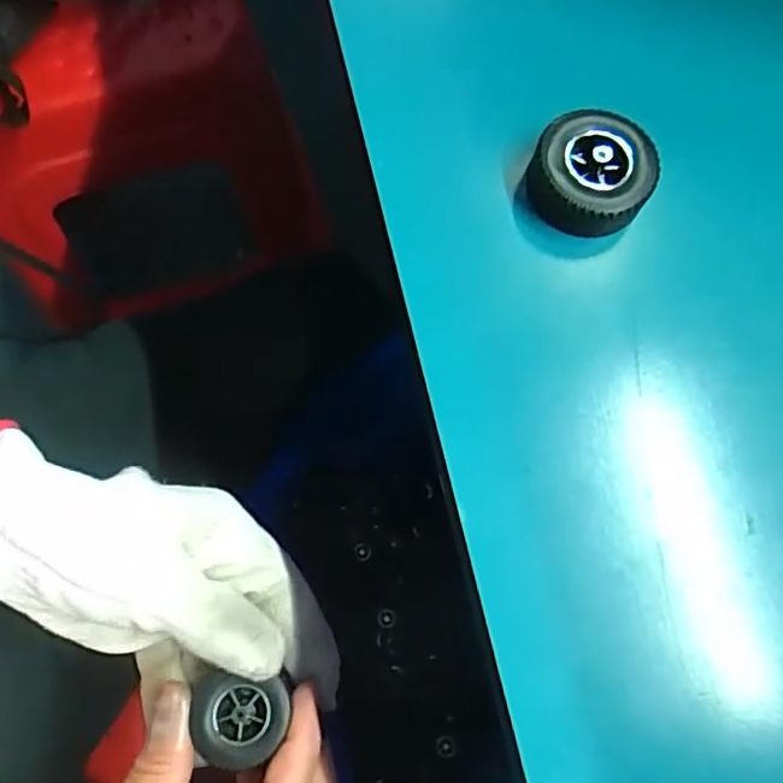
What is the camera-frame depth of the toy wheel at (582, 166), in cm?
21.4
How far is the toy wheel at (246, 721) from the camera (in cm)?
25.2
